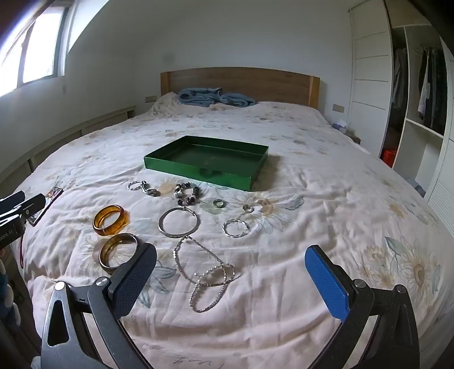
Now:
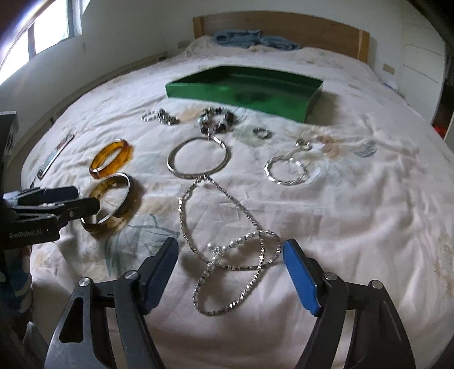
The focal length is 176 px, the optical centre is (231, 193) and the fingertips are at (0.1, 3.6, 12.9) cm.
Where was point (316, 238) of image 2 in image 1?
[256, 265]
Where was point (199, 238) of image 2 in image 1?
[188, 271]
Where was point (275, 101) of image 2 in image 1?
[229, 175]
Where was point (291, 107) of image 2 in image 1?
[240, 179]
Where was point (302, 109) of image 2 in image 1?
[247, 181]
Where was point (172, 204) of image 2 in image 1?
[169, 254]
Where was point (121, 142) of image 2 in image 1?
[117, 207]
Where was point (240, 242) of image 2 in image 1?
[212, 270]
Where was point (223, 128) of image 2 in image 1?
[193, 200]
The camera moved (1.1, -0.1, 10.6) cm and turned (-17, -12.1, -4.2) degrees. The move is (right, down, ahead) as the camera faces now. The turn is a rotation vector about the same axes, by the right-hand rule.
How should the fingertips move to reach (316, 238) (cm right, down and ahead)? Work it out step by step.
Same point in image 1: (256, 265)
Lens distortion: too large to triangulate
Depth by eye ~ 11.9 cm
Right of the camera ~ 6.4 cm
Down from the camera ~ 3.4 cm
Offset = (right, down, depth) - fingertips = (6.4, 3.4, 11.9) - (0.1, 3.6, 12.9) = (6.3, -0.2, -1.0) cm
Between the fingers? no
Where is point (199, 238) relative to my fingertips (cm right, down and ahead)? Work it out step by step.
Same point in image 1: (188, 271)
Lens distortion: too large to triangulate
Depth by eye ~ 12.6 cm
Right of the camera = (x - centre x) * depth / focal length = (199 - 231) * 12.6 / 176 = -2.3 cm
Down from the camera = (y - centre y) * depth / focal length = (238 - 193) * 12.6 / 176 = 3.2 cm
Offset = (right, down, depth) - fingertips = (-2.3, 3.2, 12.6) - (0.1, 3.6, 12.9) = (-2.4, -0.4, -0.3) cm
Between the fingers? maybe
